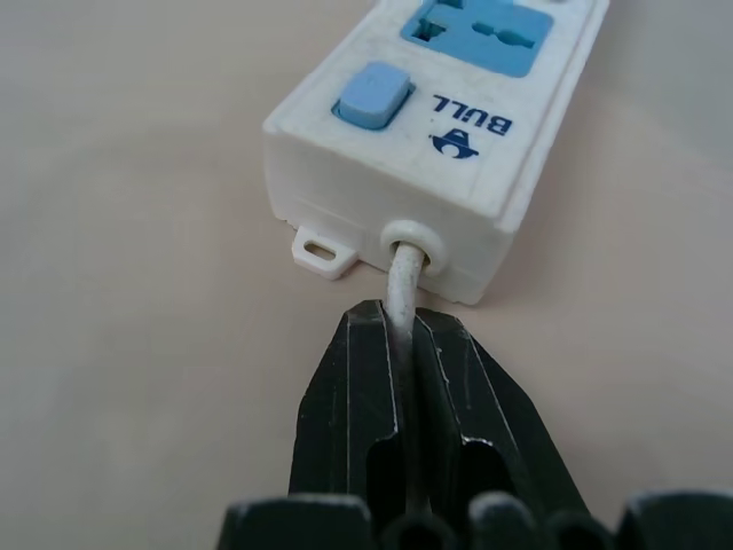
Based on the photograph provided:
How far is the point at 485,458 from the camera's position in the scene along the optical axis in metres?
0.061

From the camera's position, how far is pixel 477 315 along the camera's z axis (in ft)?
0.406

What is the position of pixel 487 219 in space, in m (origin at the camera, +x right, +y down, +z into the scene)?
(0.027, -0.012, 0.095)

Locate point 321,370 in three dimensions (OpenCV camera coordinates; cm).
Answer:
(-0.6, 1.5, 7.3)

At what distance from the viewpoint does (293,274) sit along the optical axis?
128 mm

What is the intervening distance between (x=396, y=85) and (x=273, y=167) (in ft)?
0.125

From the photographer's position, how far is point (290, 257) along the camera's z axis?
13.0 centimetres

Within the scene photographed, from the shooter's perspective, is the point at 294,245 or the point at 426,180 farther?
the point at 294,245

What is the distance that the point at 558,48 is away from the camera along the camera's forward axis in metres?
0.139

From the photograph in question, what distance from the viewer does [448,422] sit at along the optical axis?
2.52 inches

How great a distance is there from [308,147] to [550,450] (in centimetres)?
7.4

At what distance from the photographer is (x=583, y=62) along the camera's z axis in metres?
0.141

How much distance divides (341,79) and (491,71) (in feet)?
0.133

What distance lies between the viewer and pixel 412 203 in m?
0.096

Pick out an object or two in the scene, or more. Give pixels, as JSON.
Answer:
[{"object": "thin white cord", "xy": [401, 281]}]

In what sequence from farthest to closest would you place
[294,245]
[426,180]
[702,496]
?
[294,245]
[426,180]
[702,496]

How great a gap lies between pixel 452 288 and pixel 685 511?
6.8 cm

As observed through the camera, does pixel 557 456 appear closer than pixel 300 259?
Yes
